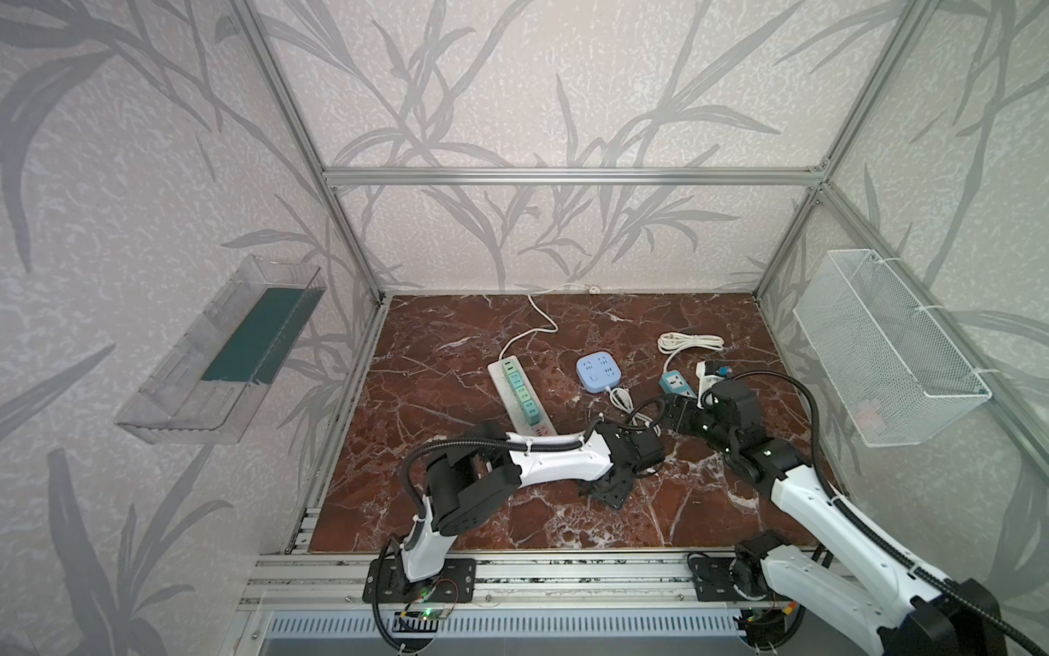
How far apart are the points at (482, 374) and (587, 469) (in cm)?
53.9
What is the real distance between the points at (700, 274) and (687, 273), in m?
0.043
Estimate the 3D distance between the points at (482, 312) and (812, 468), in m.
0.903
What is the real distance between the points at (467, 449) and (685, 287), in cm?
99.6
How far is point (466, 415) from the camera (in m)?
0.989
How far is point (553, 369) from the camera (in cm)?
107.3
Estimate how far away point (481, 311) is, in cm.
121.6
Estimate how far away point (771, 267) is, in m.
1.195
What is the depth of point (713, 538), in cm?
81.0
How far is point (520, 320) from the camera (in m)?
1.187
